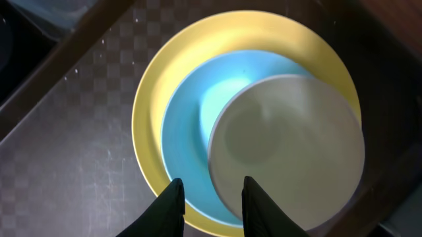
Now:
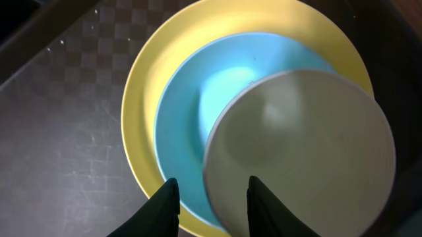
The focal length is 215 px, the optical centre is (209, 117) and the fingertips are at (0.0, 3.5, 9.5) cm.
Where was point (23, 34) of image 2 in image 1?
[44, 68]
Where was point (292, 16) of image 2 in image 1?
[279, 31]
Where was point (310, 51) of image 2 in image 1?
[294, 63]
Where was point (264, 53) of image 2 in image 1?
[254, 66]
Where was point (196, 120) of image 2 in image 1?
[198, 129]
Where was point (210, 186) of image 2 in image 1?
[218, 185]
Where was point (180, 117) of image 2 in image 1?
[183, 127]
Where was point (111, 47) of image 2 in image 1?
[118, 71]
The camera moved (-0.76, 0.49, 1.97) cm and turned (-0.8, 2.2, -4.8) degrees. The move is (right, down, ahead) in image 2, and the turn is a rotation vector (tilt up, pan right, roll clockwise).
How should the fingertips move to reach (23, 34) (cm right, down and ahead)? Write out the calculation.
Same point in image 1: (44, 68)
Lens distortion: small
Corrected for the turn = (44, 68) rotated by (0.8, -2.2, 4.8) degrees = (35, 49)
Disparity in y = 49 − 34 = 15 px
Pixels from centre = 49 − 117 = -68 px
Depth = (focal length × move down − pixels from centre × move ahead) ÷ disparity = (215 × 0.49 − (-68) × 1.97) ÷ 15 = (105.35 − (-133.96)) ÷ 15 = 239.31 ÷ 15 = 16.0 cm
Right of the camera ≈ -14.0 cm
Down from the camera ≈ -6.2 cm
From the fingertips = (right, down, depth) − fingertips = (-14.0, -6.2, 16.0) − (0.0, 3.5, 9.5) = (-14.0, -9.7, 6.5) cm
Is that point where the fingertips would close? no
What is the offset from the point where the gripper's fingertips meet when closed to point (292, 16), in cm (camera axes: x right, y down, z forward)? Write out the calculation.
Same point in image 1: (279, 31)
Lens distortion: small
Corrected for the turn = (279, 31) rotated by (0.8, -2.2, 4.8) degrees = (277, 34)
Disparity in y = 34 − 16 = 18 px
Pixels from centre = 34 − 117 = -83 px
Depth = (focal length × move down − pixels from centre × move ahead) ÷ disparity = (215 × 0.49 − (-83) × 1.97) ÷ 18 = (105.35 − (-163.51)) ÷ 18 = 268.86 ÷ 18 = 14.9 cm
Right of the camera = (x − centre x) × depth ÷ focal length = (292 − 209) × 14.9 ÷ 215 = 5.8 cm
Down from the camera = (y − centre y) × depth ÷ focal length = (16 − 117) × 14.9 ÷ 215 = -7.0 cm
From the fingertips = (right, down, depth) − fingertips = (5.8, -7.0, 14.9) − (0.0, 3.5, 9.5) = (5.8, -10.5, 5.4) cm
Is that point where the fingertips would close? no
